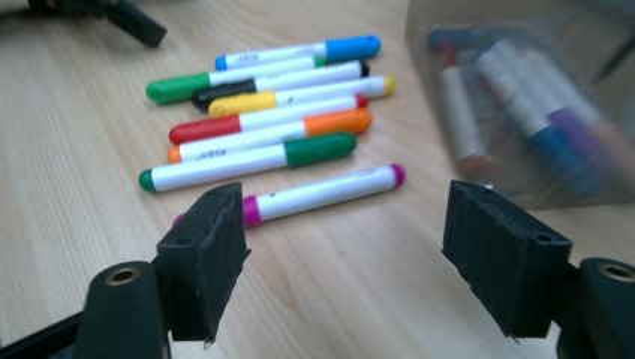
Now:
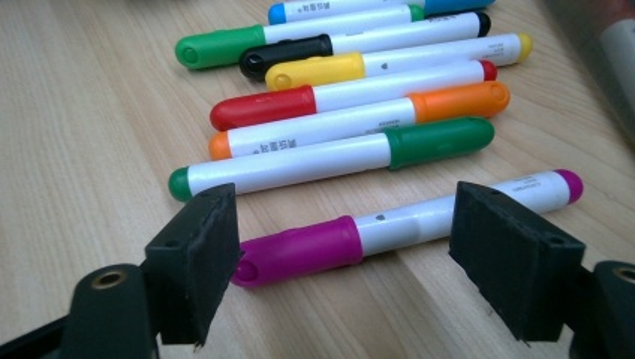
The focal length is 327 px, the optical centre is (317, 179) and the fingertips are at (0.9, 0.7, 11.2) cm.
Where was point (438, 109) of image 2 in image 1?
[320, 128]
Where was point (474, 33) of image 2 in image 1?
[356, 75]
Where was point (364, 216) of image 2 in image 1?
[264, 195]
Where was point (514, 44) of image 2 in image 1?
[381, 82]
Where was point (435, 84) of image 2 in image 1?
[321, 111]
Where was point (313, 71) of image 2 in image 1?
[241, 103]
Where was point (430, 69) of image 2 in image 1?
[321, 101]
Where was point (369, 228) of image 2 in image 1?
[265, 201]
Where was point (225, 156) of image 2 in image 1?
[178, 161]
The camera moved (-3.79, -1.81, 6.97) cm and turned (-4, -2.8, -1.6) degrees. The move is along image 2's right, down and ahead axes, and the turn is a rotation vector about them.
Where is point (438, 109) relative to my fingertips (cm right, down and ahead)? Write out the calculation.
Same point in image 1: (320, 128)
Lens distortion: small
With the camera's turn undone = (320, 128) rotated by (4, 2.8, 1.6) degrees = (338, 105)
Shift in x = 338 - 438 = -100 px
Pixels from centre = 338 - 317 = 21 px
Depth = (focal length * move right - pixels from centre * move ahead) / shift = (327 * (-3.79) - 21 * 6.97) / (-100) = (-1239.33 - 146.37) / (-100) = -1385.7 / (-100) = 13.9 cm
Right of the camera = (x - centre x) * depth / focal length = (438 - 317) * 13.9 / 327 = 5.1 cm
Down from the camera = (y - centre y) * depth / focal length = (109 - 179) * 13.9 / 327 = -3.0 cm
From the fingertips = (right, down, depth) - fingertips = (5.1, -3.0, 13.9) - (0.9, 0.7, 11.2) = (4.2, -3.7, 2.7) cm
Between the fingers? no
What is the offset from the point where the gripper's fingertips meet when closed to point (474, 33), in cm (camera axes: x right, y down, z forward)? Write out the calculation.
Same point in image 1: (356, 75)
Lens distortion: small
With the camera's turn undone = (356, 75) rotated by (4, 2.8, 1.6) degrees = (377, 50)
Shift in x = 377 - 474 = -97 px
Pixels from centre = 377 - 317 = 60 px
Depth = (focal length * move right - pixels from centre * move ahead) / shift = (327 * (-3.79) - 60 * 6.97) / (-97) = (-1239.33 - 418.2) / (-97) = -1657.53 / (-97) = 17.1 cm
Right of the camera = (x - centre x) * depth / focal length = (474 - 317) * 17.1 / 327 = 8.2 cm
Down from the camera = (y - centre y) * depth / focal length = (33 - 179) * 17.1 / 327 = -7.6 cm
From the fingertips = (right, down, depth) - fingertips = (8.2, -7.6, 17.1) - (0.9, 0.7, 11.2) = (7.3, -8.3, 5.9) cm
Between the fingers? no
